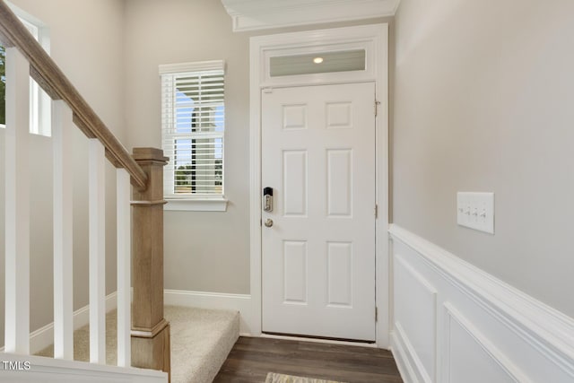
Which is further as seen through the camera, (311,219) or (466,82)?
(311,219)

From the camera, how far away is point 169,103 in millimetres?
2441

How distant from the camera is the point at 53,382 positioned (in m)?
0.73

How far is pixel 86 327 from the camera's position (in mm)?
2029

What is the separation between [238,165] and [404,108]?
136 centimetres

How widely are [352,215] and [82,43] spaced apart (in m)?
2.50

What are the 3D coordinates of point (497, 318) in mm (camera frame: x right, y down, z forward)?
(641, 388, 818)

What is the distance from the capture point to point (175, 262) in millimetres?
2424

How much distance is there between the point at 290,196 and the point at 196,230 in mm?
894

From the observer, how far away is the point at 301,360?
6.41 ft

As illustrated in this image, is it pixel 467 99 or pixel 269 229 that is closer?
pixel 467 99

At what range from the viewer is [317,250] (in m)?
2.21

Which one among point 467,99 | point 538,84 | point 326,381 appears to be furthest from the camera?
point 326,381

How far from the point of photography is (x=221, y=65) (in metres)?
2.31

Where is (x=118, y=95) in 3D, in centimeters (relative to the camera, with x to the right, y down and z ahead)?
(-152, -87, 243)

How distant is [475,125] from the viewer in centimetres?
97

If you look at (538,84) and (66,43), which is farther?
(66,43)

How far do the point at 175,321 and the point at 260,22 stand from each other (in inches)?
99.3

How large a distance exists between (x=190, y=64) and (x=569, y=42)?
2421 mm

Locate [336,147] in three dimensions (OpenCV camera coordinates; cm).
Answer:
(40, -35, 216)

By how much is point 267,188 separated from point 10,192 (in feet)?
5.51

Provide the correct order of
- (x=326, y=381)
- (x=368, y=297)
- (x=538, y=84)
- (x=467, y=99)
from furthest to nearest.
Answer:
(x=368, y=297), (x=326, y=381), (x=467, y=99), (x=538, y=84)

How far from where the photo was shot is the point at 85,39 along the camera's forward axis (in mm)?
2105
